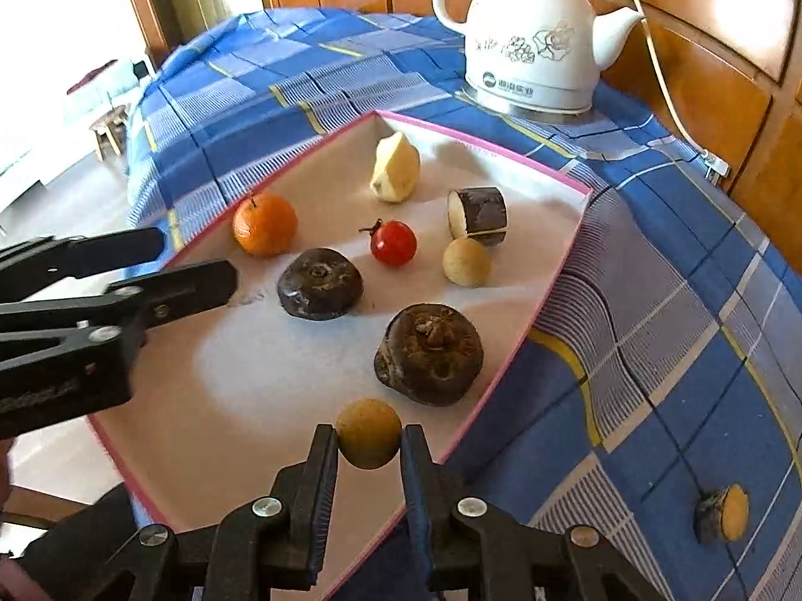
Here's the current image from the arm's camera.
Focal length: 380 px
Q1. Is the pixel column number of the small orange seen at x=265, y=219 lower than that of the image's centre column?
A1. Yes.

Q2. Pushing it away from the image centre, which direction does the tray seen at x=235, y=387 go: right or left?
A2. Left.

